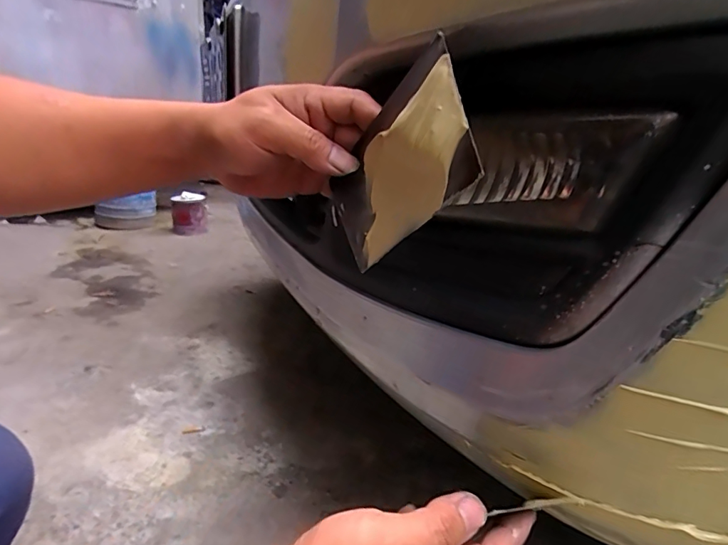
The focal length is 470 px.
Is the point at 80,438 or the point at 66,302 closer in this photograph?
the point at 80,438

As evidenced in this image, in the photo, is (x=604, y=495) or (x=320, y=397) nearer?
(x=604, y=495)

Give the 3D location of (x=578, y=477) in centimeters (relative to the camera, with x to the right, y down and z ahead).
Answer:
(11.9, 11.5, 26.4)

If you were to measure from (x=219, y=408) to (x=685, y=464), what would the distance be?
2.808ft

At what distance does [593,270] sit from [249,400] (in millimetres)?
850

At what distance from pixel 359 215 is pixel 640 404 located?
0.19m

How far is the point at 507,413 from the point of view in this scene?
0.28 metres

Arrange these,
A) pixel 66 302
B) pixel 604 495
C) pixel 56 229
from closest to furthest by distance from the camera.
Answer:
pixel 604 495, pixel 66 302, pixel 56 229

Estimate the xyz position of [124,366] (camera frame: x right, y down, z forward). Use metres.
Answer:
(-0.544, 0.214, 1.076)

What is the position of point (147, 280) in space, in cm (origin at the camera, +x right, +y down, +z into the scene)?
(-74.3, 2.8, 162.4)

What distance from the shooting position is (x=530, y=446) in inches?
10.79

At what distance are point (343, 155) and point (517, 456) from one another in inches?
8.48

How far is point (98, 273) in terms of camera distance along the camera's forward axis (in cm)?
166.1

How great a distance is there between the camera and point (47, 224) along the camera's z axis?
7.149 feet

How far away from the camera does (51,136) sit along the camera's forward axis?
1.017ft

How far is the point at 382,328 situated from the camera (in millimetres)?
370

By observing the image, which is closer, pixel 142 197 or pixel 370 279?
pixel 370 279

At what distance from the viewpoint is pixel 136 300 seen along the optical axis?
4.781 ft

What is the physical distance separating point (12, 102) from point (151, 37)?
2.26 metres

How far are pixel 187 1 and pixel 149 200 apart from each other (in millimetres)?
981

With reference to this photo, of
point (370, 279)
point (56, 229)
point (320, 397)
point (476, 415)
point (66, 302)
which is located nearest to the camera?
point (476, 415)

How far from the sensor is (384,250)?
30.8 cm

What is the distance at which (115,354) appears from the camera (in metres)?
1.12
